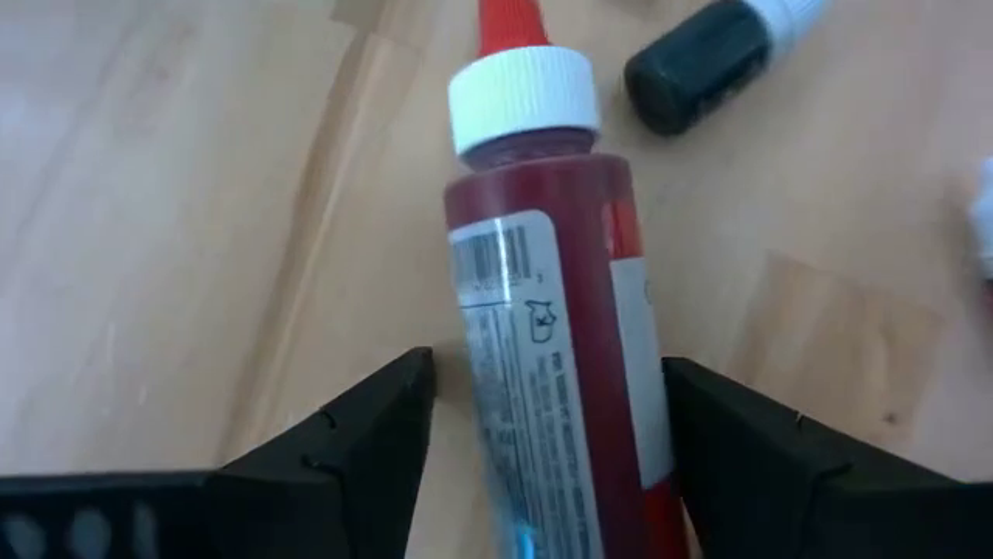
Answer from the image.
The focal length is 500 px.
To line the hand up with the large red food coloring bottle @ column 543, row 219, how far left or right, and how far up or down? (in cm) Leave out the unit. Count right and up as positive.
(-0.3, +3.8)
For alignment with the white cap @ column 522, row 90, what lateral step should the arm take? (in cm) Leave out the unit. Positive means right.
-0.7
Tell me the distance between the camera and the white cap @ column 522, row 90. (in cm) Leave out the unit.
8.3
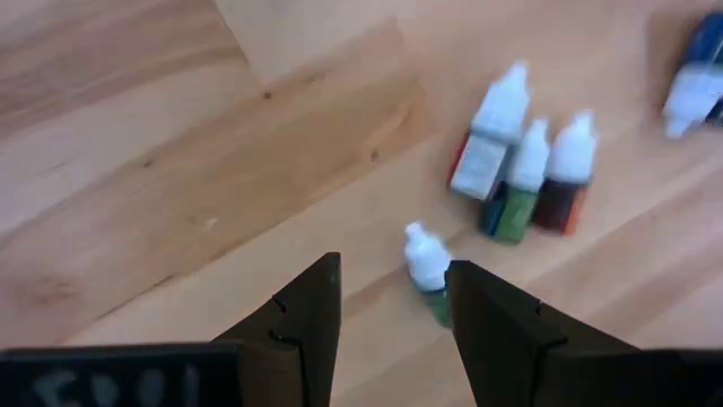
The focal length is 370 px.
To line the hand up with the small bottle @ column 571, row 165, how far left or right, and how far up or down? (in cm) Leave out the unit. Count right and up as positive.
(+6.8, +2.3)
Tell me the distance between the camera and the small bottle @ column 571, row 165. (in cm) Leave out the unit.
13.9
